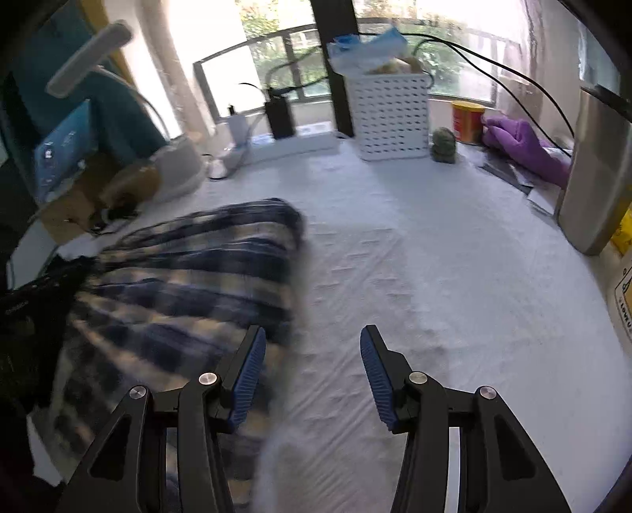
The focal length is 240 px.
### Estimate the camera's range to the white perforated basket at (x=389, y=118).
23.8 centimetres

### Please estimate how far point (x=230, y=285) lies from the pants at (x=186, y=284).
3.6 centimetres

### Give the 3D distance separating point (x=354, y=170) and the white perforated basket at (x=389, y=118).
8.1 centimetres

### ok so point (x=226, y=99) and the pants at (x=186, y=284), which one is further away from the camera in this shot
point (x=226, y=99)

